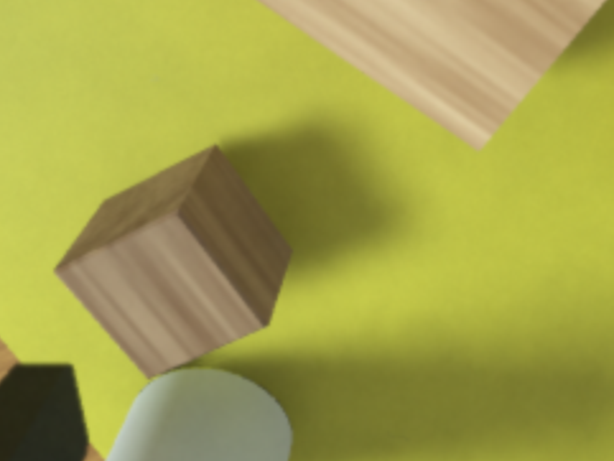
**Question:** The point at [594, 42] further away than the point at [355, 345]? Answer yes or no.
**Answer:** no

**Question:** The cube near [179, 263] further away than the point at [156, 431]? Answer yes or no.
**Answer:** no

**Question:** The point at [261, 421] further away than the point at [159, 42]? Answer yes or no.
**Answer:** yes

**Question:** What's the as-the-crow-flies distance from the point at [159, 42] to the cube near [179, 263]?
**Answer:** 6.0 cm

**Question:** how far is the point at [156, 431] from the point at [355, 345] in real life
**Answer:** 6.4 cm

